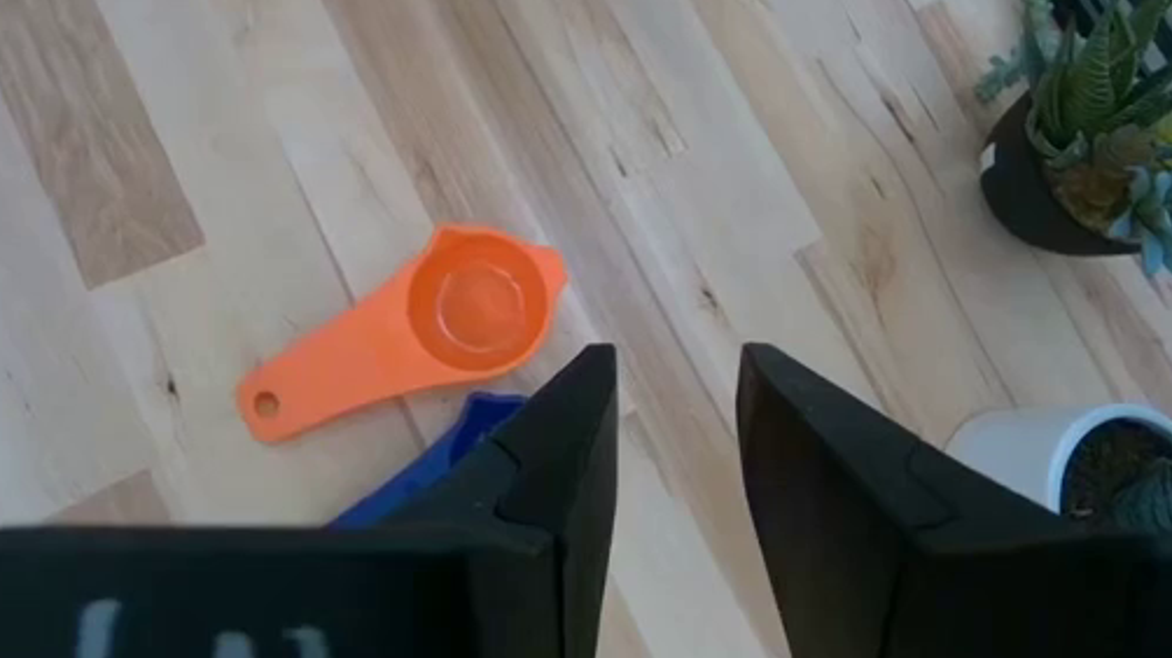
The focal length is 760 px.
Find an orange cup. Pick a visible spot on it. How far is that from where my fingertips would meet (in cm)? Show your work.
Where the fingertips would meet: pixel (686, 379), depth ~ 10.9 cm
Orange cup: pixel (447, 327), depth ~ 31.0 cm
Ahead = object depth - fingertip depth = 31.0 - 10.9 = 20.1 cm
Right of the fingertips ~ -7.8 cm
Down from the fingertips ~ 1.3 cm
Total distance = sqrt(ahead**2 + right**2 + down**2) = sqrt(20.1**2 + (-7.8)**2 + 1.3**2) = 21.6 cm
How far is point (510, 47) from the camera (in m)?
0.370
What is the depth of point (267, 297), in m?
0.313
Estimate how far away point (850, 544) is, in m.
0.068
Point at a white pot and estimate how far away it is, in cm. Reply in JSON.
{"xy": [1016, 442], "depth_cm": 33.7}
